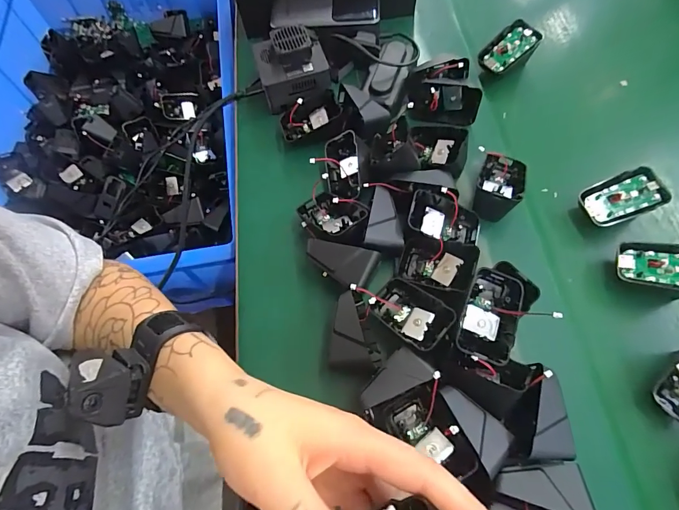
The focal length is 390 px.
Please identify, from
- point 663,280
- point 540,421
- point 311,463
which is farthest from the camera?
point 663,280

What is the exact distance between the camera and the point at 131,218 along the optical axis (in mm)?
558

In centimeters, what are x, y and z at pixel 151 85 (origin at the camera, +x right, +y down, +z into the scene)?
(-31.0, -27.9, 64.5)

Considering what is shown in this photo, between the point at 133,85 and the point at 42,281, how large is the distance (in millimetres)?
546

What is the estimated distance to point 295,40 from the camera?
0.44 metres

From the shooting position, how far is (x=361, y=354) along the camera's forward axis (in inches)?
11.74

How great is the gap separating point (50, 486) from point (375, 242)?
0.27 meters

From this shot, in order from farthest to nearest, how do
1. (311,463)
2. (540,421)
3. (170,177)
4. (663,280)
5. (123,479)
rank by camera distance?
1. (170,177)
2. (663,280)
3. (123,479)
4. (540,421)
5. (311,463)

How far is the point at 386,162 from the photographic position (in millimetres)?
375

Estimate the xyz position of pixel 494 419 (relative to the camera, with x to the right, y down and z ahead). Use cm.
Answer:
(11.6, 12.3, 28.6)

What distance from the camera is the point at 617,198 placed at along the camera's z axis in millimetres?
377

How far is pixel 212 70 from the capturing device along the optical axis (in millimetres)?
674

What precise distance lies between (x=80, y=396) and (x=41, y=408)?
0.89 inches

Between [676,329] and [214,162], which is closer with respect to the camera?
[676,329]

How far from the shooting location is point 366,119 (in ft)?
1.35

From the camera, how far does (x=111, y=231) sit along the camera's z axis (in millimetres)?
546

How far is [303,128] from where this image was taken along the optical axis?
43.5 centimetres

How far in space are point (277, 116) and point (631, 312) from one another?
42.2 cm

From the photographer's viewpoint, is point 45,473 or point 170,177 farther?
point 170,177

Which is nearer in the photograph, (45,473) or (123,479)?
(45,473)

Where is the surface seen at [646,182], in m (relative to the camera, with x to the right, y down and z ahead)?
(0.299, -0.070, 0.374)

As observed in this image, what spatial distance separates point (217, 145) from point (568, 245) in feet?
1.71

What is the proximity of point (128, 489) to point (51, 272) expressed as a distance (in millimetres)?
176
